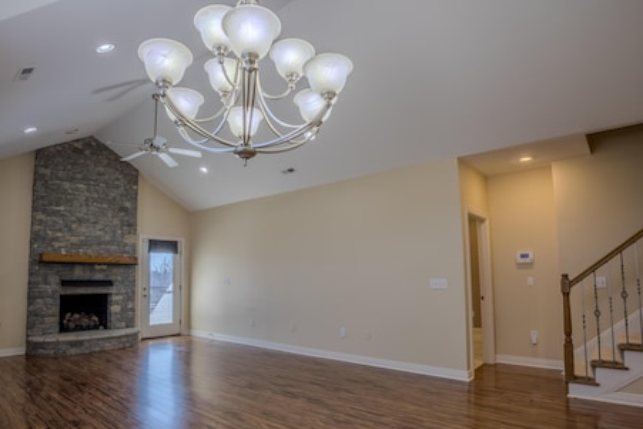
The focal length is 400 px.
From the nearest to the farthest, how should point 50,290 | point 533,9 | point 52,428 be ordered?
point 52,428
point 533,9
point 50,290

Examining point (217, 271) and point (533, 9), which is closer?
point (533, 9)

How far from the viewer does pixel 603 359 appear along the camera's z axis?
450 cm

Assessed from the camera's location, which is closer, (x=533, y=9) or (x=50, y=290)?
(x=533, y=9)

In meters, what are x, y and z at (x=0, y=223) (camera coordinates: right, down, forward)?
(-5.30, 0.14, 6.13)

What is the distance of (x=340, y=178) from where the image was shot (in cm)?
634

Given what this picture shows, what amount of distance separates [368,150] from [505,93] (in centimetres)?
175

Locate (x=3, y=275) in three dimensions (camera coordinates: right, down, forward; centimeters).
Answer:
(-524, 101, 605)

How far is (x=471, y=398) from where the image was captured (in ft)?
13.9

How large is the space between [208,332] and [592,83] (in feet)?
23.6

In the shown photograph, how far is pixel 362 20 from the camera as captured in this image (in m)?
3.95

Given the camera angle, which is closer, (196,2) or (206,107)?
(196,2)

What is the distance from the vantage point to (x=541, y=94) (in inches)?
169

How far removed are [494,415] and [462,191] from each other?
8.83 feet

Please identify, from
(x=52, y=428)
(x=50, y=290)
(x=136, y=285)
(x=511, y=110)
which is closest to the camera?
(x=52, y=428)

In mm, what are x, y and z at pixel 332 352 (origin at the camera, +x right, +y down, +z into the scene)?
(154, 2134, 6089)

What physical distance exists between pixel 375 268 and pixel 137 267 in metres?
4.91

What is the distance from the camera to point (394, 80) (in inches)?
176

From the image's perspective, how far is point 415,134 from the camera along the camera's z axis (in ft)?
16.9

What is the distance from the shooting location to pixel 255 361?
5823 millimetres

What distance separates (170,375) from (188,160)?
3.67 metres

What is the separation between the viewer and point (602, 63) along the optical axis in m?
3.92

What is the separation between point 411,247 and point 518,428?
2.54 meters
